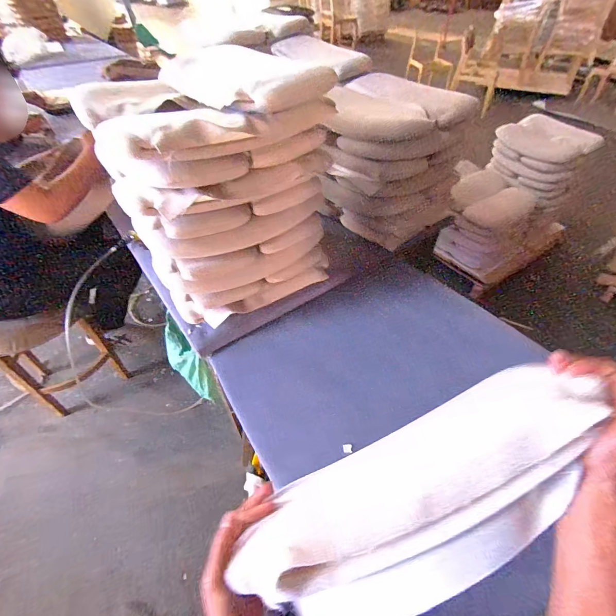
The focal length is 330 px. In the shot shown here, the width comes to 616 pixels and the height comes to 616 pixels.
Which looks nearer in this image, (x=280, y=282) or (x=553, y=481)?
(x=553, y=481)

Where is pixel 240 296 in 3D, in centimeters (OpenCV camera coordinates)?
(-17.8, -2.9, 87.9)

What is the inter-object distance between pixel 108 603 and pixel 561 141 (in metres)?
3.15

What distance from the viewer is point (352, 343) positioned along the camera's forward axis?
1.00 meters

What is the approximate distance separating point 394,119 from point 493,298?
145.3cm

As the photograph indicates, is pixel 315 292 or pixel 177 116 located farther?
pixel 315 292

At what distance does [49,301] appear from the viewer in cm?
129.3

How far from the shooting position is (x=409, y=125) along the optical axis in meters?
0.96

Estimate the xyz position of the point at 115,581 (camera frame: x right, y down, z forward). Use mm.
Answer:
(-688, 976, 1182)

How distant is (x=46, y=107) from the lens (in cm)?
204.8

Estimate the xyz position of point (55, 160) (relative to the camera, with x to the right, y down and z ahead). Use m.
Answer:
(-0.872, -0.509, 1.147)

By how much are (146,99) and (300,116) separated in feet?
1.04

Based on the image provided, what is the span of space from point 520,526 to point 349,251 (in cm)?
86.9

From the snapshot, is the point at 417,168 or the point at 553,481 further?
the point at 417,168

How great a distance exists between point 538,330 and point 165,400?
2126mm

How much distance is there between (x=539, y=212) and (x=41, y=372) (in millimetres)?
2903

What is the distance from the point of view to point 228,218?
730mm

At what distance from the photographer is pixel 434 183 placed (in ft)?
3.56

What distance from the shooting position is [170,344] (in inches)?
47.08

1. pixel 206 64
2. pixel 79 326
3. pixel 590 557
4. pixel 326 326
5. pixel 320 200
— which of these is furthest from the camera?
pixel 79 326

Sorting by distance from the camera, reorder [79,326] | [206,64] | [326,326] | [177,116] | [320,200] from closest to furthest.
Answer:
[177,116]
[206,64]
[326,326]
[320,200]
[79,326]

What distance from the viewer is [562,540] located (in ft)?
1.04

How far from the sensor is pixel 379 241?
1.14 meters
